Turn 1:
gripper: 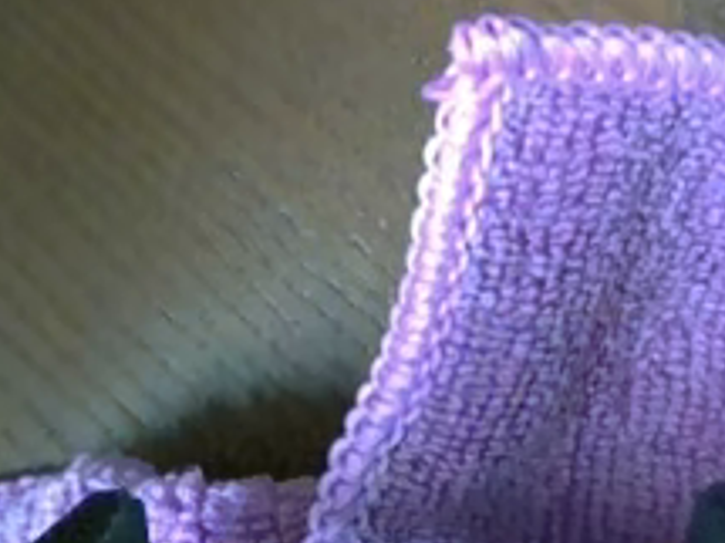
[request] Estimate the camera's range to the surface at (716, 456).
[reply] 120 mm
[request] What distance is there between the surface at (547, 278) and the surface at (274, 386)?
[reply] 50 mm
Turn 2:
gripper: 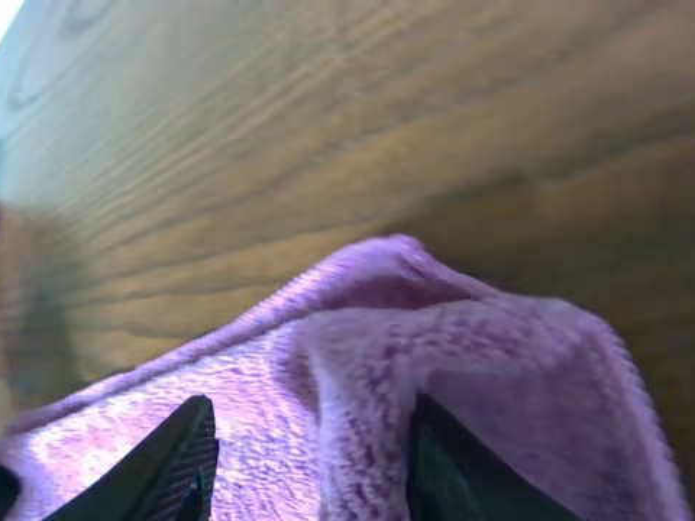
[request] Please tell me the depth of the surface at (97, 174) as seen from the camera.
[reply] 246 mm
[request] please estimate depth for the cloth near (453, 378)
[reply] 98 mm
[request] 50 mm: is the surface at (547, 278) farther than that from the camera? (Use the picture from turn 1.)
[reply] yes
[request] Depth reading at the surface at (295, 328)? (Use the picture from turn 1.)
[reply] 152 mm
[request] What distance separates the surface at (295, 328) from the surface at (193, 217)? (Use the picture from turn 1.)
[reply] 22 mm
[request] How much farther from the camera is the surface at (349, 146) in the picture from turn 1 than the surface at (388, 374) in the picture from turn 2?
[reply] 60 mm
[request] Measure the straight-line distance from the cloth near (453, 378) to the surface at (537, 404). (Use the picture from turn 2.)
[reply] 16 mm
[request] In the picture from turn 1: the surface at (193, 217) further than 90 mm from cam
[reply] yes
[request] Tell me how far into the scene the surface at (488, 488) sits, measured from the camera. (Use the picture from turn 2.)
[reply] 61 mm
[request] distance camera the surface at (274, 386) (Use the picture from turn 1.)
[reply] 152 mm
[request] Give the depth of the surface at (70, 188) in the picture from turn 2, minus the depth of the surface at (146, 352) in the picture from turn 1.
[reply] 110 mm
